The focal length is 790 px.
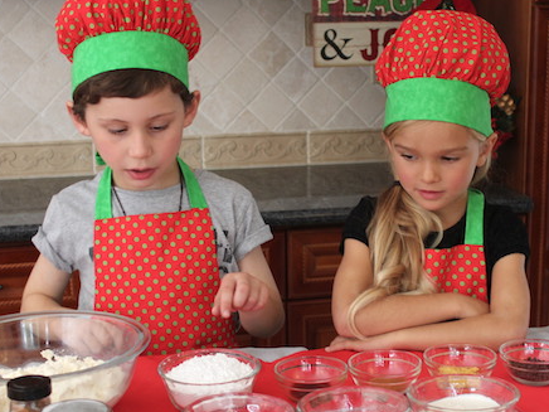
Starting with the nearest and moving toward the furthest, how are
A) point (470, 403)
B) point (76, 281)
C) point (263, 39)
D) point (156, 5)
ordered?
point (470, 403)
point (156, 5)
point (76, 281)
point (263, 39)

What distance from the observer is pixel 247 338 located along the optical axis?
7.79ft

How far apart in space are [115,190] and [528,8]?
143cm

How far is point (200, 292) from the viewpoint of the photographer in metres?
1.53

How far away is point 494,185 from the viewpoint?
2513mm

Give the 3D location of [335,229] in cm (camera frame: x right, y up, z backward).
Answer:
(18, -7, -228)

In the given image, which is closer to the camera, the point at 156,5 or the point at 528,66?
the point at 156,5

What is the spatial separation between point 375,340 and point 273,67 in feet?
5.39

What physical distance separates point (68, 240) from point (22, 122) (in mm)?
1257

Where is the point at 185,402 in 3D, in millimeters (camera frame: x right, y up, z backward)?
(-115, -254, -1027)

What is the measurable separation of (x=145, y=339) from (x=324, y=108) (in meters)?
1.86

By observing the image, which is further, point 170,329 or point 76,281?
point 76,281

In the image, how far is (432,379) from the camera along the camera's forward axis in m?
1.04

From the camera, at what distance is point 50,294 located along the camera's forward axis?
1549 mm

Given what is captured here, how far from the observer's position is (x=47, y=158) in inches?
106

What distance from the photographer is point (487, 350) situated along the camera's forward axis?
117 cm

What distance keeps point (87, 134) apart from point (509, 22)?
5.06 feet

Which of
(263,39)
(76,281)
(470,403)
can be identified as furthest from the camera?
(263,39)

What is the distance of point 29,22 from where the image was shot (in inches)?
103

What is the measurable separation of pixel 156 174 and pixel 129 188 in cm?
18

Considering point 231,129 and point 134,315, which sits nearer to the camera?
point 134,315

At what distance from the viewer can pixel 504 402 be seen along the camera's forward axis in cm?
99

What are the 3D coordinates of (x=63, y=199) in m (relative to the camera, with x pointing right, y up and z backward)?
(-0.42, 0.01, -1.60)
